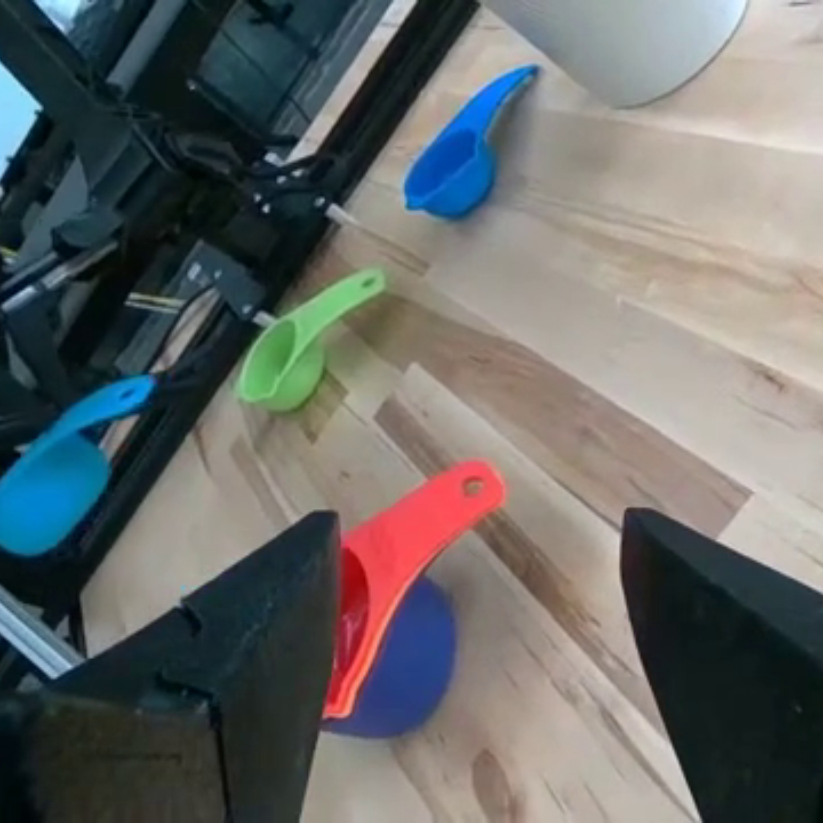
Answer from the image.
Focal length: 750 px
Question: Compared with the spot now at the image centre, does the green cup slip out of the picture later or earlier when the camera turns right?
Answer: Earlier.

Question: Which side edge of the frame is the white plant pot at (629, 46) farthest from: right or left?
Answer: Left.

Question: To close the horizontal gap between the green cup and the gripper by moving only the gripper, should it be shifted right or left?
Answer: Left.

